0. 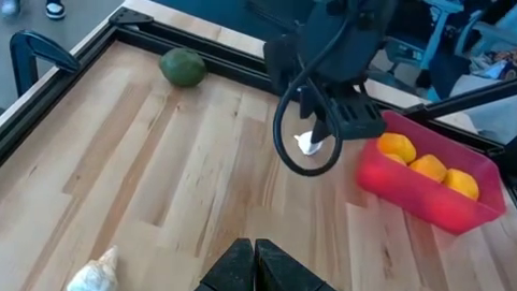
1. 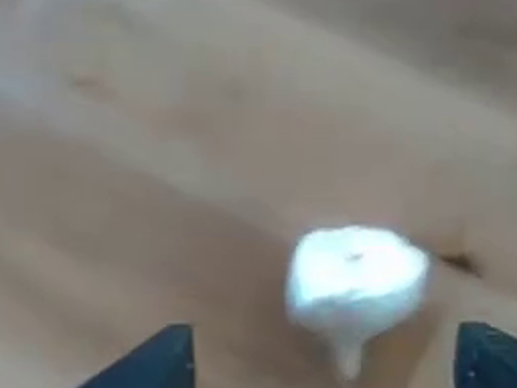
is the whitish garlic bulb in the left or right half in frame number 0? Left.
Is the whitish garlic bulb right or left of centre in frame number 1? Right.
